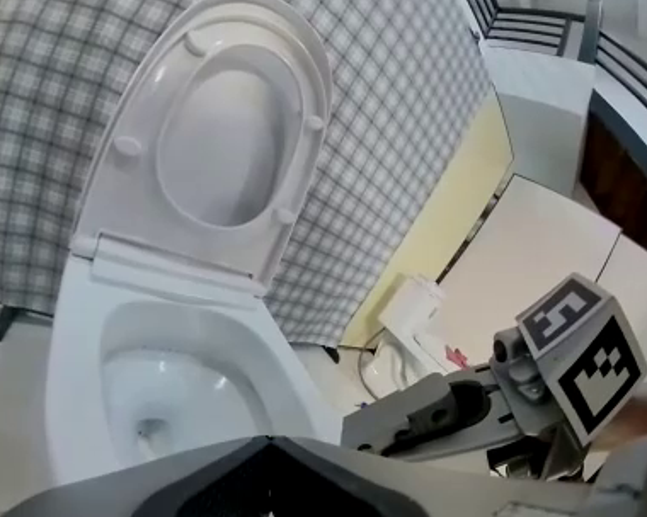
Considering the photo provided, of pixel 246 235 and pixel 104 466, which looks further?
pixel 246 235

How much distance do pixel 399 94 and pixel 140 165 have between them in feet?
3.05

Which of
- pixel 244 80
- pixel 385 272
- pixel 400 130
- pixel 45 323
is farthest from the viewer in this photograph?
pixel 385 272

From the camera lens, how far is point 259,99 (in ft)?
1.49

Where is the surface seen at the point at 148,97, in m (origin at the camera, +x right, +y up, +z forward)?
(-0.224, 0.238, 0.285)

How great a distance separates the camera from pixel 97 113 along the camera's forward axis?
41.1 centimetres

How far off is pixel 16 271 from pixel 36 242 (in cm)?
11.0

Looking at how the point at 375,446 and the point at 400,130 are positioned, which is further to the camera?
the point at 400,130

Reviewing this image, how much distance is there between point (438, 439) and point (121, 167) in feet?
1.54

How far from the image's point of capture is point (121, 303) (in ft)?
0.89

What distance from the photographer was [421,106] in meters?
1.00

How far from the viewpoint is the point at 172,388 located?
37.8 centimetres

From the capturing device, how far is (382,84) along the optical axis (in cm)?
84.3

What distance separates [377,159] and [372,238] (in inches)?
13.72

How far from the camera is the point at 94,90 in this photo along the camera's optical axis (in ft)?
1.27

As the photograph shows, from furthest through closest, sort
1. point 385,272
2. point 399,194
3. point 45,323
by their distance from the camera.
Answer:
1. point 385,272
2. point 399,194
3. point 45,323

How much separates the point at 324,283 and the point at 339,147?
0.56 meters

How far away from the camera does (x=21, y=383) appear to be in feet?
0.98

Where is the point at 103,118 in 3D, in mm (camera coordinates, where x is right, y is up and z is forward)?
(-464, 346, 422)

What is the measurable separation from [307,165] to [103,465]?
1.780 ft

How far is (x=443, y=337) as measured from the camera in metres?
1.80

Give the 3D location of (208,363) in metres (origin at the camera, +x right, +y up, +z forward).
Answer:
(-0.214, -0.199, 0.427)
